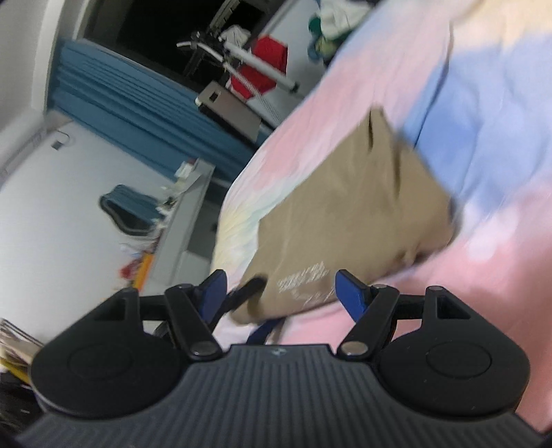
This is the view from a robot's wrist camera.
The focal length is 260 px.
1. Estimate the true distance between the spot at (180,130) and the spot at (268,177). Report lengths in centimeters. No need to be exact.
approximately 159 cm
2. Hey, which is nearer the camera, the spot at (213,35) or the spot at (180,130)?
the spot at (213,35)
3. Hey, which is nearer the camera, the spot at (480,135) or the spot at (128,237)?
the spot at (480,135)
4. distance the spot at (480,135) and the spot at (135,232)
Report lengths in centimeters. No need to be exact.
approximately 187 cm
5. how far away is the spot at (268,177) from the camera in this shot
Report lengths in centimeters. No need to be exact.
approximately 58 cm
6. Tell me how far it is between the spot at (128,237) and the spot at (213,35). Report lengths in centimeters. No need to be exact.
approximately 139 cm
